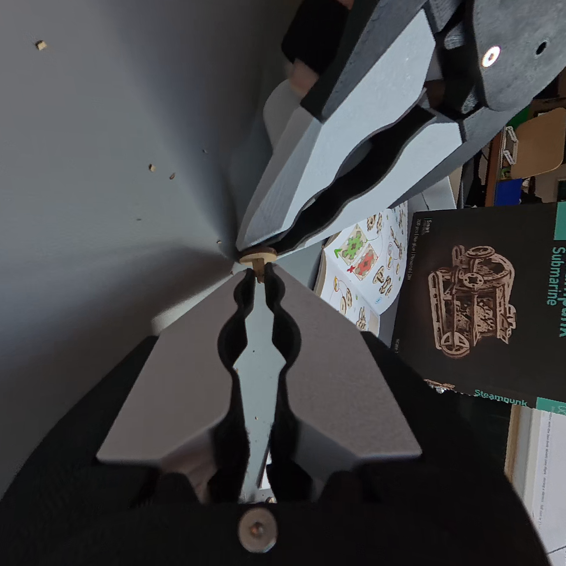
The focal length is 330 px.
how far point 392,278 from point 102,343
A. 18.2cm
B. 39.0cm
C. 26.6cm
C

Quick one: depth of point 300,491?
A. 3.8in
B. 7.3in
B

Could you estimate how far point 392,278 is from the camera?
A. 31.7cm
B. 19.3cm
A

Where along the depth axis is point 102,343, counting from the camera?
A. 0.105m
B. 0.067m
A

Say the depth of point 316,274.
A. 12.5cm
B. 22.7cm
B

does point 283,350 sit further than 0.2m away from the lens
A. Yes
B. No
B

